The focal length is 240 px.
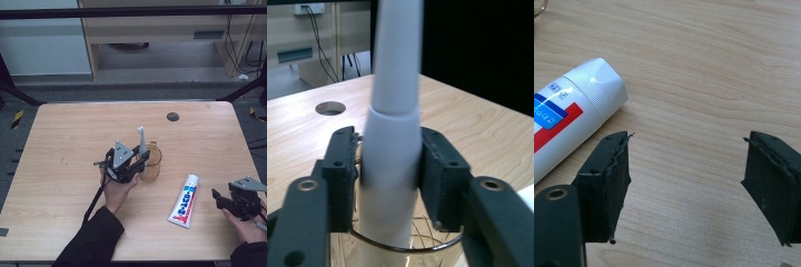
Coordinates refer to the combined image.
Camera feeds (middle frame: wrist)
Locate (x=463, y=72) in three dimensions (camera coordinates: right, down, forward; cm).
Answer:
(23.9, -23.7, 99.3)

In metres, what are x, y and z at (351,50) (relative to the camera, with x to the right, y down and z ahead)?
(-0.305, -0.520, 1.484)

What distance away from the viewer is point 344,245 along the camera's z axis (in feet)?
0.283

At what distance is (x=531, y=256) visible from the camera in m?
0.049

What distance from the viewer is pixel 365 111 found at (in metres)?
0.383

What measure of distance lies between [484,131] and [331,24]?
4.083ft

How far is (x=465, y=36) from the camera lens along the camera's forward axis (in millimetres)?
937

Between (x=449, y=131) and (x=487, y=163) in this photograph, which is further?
(x=449, y=131)

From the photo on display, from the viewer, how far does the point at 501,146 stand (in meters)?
0.347

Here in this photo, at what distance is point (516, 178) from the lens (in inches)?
11.57

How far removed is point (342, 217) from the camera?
2.88 inches

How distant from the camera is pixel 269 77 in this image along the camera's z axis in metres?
1.780

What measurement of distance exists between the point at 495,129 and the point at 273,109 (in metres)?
0.341

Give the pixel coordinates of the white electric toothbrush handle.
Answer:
(392, 161)

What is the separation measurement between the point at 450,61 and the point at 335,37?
2.398 ft

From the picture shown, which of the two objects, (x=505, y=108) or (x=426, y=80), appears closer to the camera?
(x=505, y=108)

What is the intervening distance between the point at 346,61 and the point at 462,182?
1797 mm

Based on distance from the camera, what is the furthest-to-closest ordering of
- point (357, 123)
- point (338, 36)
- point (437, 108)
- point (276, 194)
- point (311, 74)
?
point (311, 74) → point (338, 36) → point (437, 108) → point (357, 123) → point (276, 194)
